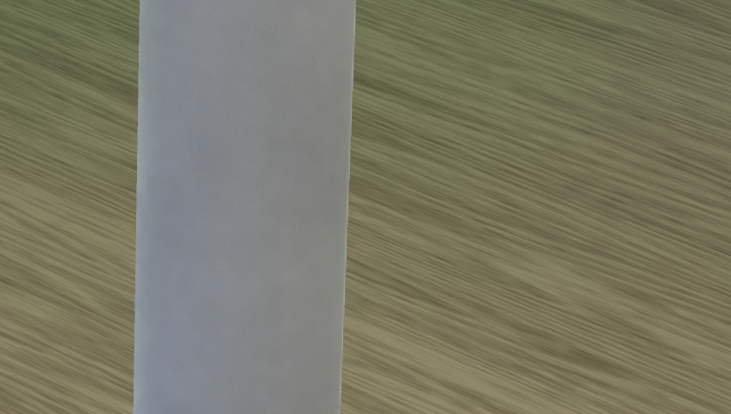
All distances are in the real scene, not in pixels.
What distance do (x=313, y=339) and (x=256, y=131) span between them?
3.44 inches

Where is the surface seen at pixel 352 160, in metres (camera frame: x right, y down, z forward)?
(-0.016, -0.054, 3.710)

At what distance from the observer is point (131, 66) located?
3.937 m

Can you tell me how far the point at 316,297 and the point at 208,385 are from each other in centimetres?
5.2

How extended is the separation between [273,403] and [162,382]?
0.141 ft

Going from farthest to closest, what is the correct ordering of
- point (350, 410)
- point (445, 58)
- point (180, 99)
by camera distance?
point (445, 58), point (350, 410), point (180, 99)

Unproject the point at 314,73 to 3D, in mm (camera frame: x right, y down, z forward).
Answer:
(-19, -48, 1136)

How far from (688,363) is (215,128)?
2.206m

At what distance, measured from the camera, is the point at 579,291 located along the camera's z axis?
3432 millimetres

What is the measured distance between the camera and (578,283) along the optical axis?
3450mm

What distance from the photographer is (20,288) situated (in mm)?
3422

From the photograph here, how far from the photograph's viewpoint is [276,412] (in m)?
1.172

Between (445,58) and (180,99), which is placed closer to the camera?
(180,99)

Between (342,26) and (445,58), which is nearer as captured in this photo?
(342,26)

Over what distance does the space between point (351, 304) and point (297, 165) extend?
2259 mm

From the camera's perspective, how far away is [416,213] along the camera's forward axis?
359.3cm

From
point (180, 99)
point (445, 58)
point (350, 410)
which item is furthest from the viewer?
point (445, 58)

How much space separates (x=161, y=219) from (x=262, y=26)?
3.42 inches

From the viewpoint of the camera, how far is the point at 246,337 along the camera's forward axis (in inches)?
45.66

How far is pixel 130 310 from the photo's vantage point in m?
3.383

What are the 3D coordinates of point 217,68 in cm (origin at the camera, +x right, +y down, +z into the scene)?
(-5.3, -5.0, 112.7)

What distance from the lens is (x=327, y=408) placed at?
3.907ft
